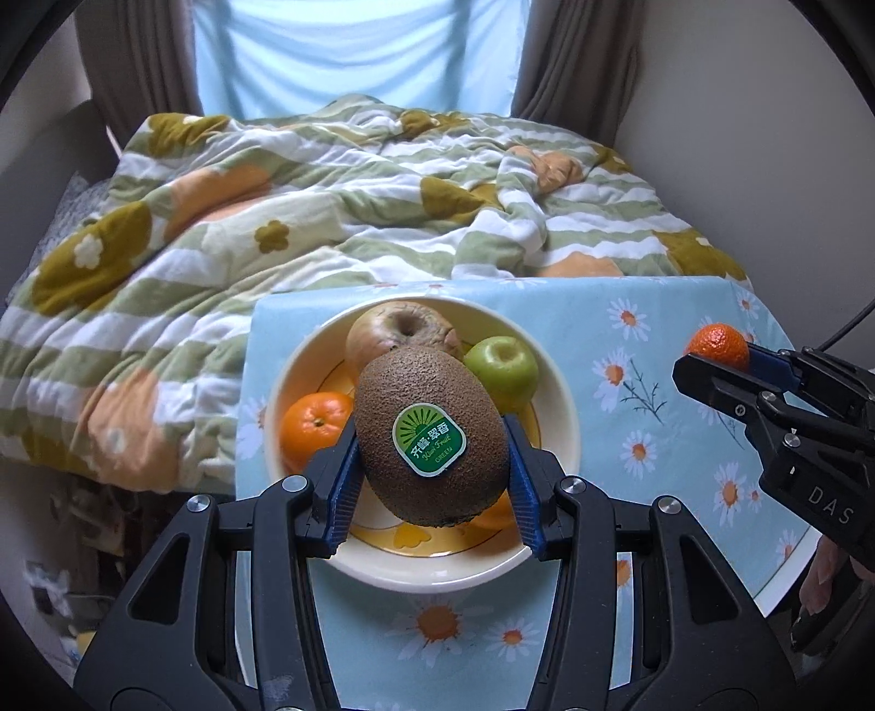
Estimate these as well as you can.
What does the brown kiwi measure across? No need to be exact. 45 mm
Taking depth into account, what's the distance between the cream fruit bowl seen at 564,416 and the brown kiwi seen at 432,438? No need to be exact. 146 mm
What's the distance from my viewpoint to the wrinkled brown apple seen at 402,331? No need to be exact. 195 mm
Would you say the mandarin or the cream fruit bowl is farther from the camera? the cream fruit bowl
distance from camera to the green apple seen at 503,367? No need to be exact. 200 mm
